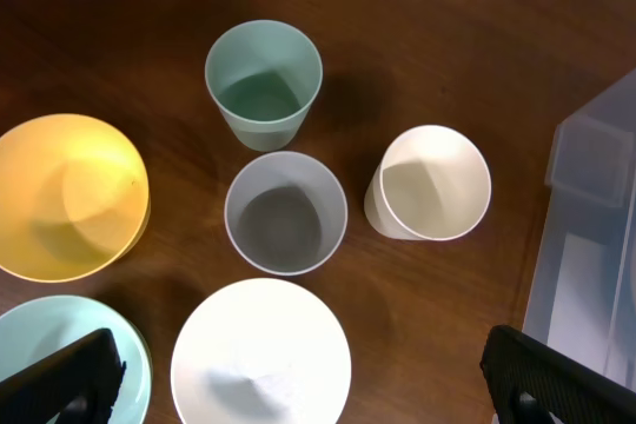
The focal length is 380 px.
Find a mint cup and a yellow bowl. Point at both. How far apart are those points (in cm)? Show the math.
Mint cup: at (264, 68), depth: about 30.3 cm
Yellow bowl: at (58, 193), depth: about 30.3 cm
Gap across the image: about 19.2 cm
Depth gap = 30.3 - 30.3 = 0.0 cm
Straight-line distance = sqrt(gap across the image^2 + depth gap^2) = sqrt(19.2^2 + 0.0^2) = 19.2 cm
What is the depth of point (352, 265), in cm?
31.8
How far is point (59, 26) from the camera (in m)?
0.34
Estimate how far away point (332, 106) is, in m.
0.34
